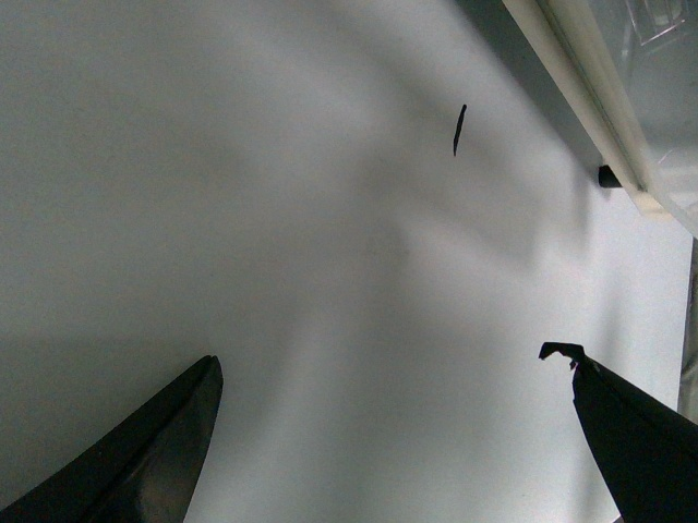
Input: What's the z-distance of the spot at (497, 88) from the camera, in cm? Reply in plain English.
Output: The depth of the spot at (497, 88) is 18.9 cm.
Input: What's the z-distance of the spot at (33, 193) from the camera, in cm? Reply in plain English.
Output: The depth of the spot at (33, 193) is 7.6 cm.
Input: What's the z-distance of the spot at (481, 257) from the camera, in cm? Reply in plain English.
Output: The depth of the spot at (481, 257) is 18.5 cm.
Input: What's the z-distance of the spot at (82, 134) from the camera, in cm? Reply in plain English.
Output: The depth of the spot at (82, 134) is 8.1 cm.
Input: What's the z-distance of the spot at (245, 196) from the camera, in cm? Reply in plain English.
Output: The depth of the spot at (245, 196) is 10.5 cm.
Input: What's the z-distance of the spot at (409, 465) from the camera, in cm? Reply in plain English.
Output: The depth of the spot at (409, 465) is 15.4 cm.
